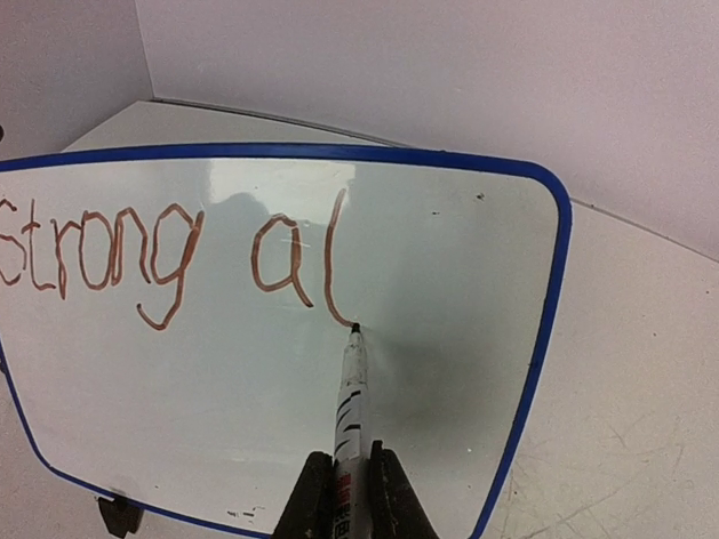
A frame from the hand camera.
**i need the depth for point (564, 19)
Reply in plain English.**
Along the camera's viewing axis, point (564, 19) is 35.3 centimeters out.

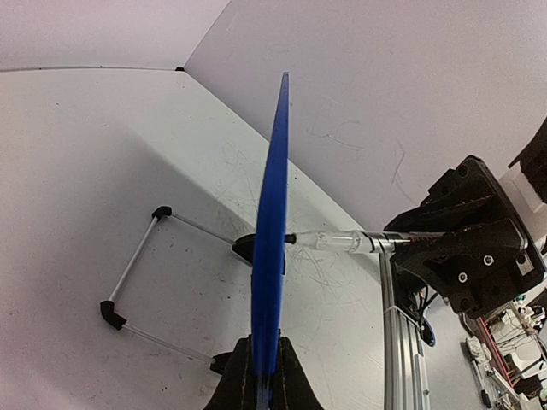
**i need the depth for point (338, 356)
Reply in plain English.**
Along the camera's viewing axis, point (338, 356) is 32.9 centimeters out.

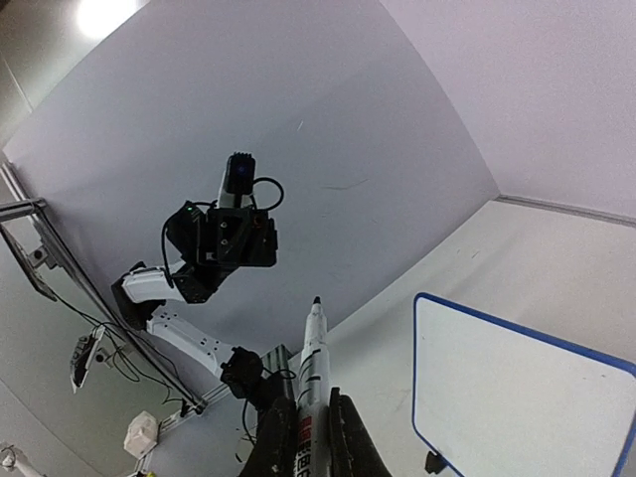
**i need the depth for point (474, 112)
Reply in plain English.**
Along the camera's viewing axis, point (474, 112) is 74.7 centimeters out.

